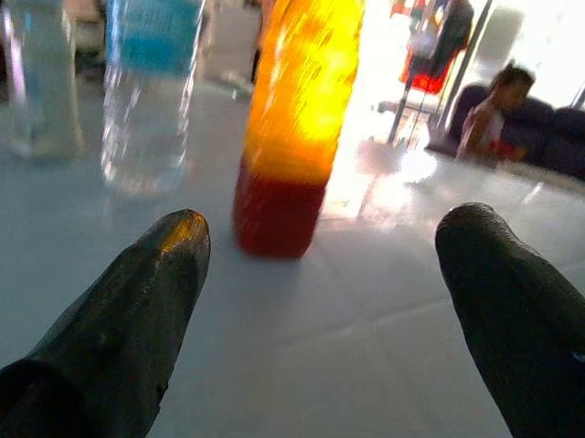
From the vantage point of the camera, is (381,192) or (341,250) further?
(381,192)

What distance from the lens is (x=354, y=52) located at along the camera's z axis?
196mm

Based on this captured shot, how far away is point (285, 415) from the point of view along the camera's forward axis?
0.151 m

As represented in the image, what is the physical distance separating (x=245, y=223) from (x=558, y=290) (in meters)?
0.190

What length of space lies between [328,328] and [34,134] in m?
0.276

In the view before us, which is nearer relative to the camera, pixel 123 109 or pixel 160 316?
pixel 160 316

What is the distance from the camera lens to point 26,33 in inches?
10.65

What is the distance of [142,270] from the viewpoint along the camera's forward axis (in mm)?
69

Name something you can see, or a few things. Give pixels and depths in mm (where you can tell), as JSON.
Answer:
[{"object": "person", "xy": [489, 114]}, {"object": "orange bottle", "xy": [298, 119], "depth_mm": 207}]

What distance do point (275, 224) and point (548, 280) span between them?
0.175 m

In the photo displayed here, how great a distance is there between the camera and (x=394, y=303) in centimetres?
24.1

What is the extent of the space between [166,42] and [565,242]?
18.30 inches

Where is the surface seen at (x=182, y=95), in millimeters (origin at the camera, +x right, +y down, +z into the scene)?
(-80, -87, 269)

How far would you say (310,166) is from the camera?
0.220 m

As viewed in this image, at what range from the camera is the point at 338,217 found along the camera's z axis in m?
0.343

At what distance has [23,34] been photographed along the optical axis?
271 millimetres

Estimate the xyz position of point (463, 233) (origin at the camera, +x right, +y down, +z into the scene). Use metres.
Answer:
(0.042, 0.005, 0.089)

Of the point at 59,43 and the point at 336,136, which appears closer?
the point at 336,136
